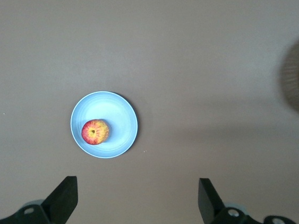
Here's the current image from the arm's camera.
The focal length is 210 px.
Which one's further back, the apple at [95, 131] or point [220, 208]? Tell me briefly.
That would be the apple at [95, 131].
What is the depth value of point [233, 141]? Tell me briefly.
Point [233, 141] sits about 603 millimetres away.
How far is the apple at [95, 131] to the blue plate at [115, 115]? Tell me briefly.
It's about 82 millimetres.
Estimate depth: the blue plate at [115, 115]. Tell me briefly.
614 millimetres, roughly.
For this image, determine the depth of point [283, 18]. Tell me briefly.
It's about 555 millimetres away.
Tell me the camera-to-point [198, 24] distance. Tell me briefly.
Point [198, 24] sits about 571 millimetres away.
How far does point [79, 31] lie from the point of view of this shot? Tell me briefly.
About 595 millimetres from the camera.
